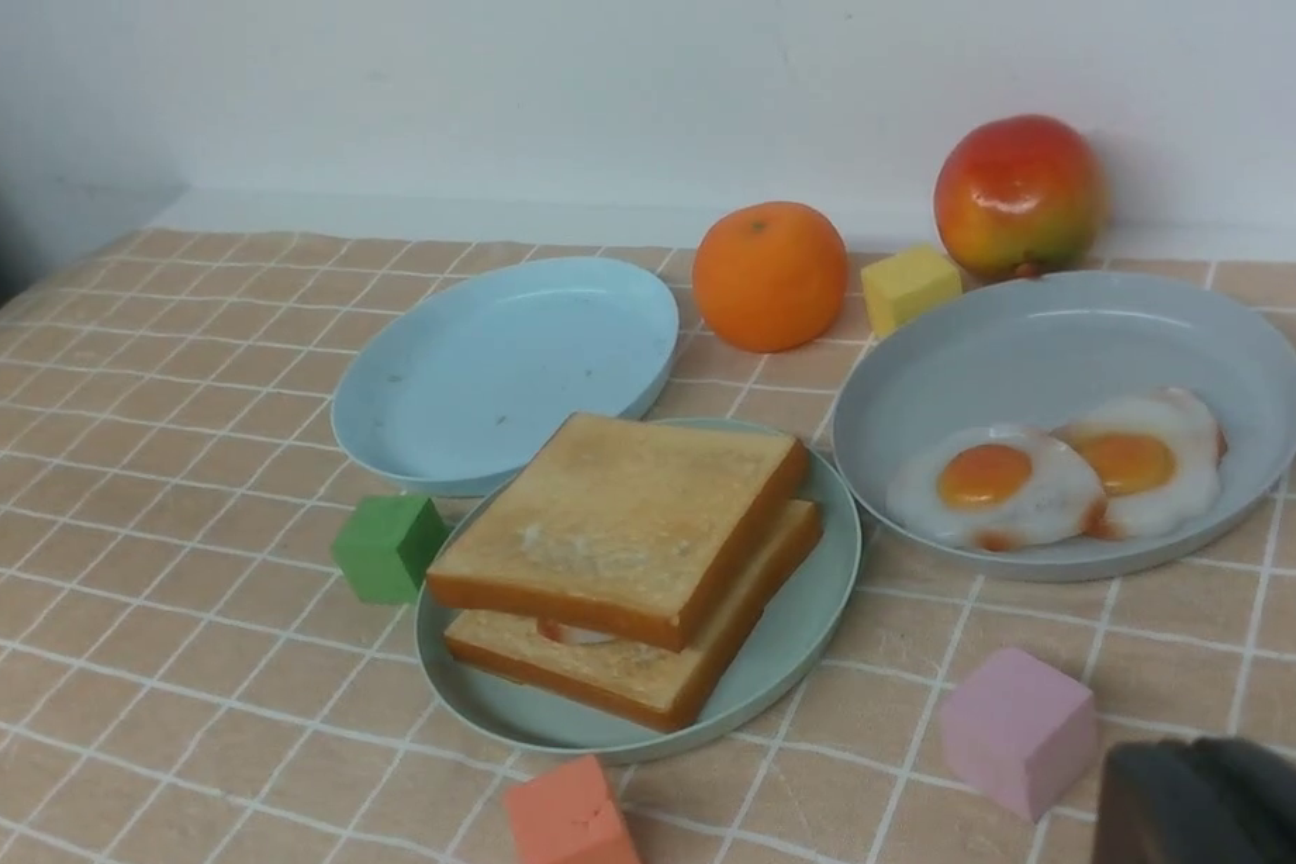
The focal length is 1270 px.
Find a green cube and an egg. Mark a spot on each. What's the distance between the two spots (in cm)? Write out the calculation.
Green cube: pixel (391, 536), depth ≈ 55.0 cm
Egg: pixel (998, 490), depth ≈ 50.2 cm
Gap across the image ≈ 25.0 cm
Depth gap = 55.0 - 50.2 = 4.8 cm
Distance = sqrt(gap across the image^2 + depth gap^2) = sqrt(25.0^2 + 4.8^2) = 25.5 cm
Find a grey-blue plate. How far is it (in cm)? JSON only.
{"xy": [1054, 342], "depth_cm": 57.8}
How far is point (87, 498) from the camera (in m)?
0.698
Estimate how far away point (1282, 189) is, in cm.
59.7
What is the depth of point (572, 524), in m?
0.508
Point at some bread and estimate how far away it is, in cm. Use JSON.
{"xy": [604, 550], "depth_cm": 49.0}
